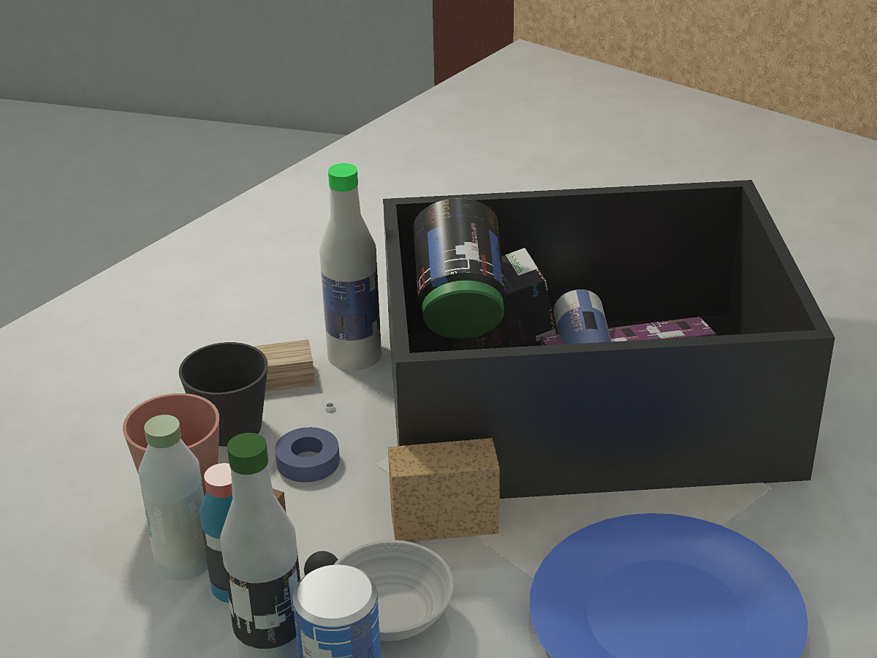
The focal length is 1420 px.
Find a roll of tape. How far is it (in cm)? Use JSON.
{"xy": [307, 464], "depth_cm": 138.8}
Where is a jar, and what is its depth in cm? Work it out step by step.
Location: (459, 267)
Edge pixels: (455, 198), (464, 337)
Span in the image = √((464 - 455)² + (337 - 198)²) = 139 px
Actual span ≈ 14.0 cm
Depth = focal length × actual span / span in the image = 1420 × 14.0 / 139 = 143.0 cm
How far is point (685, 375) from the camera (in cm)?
130.0
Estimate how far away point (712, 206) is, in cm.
153.4
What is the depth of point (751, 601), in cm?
124.1
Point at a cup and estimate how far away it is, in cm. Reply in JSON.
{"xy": [228, 376], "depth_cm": 147.5}
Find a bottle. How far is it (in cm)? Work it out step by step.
Location: (259, 556)
Edge pixels: (222, 550), (296, 542)
Span in the image = √((296 - 222)² + (550 - 542)²) = 74 px
Actual span ≈ 5.8 cm
Depth = focal length × actual span / span in the image = 1420 × 5.8 / 74 = 111.3 cm
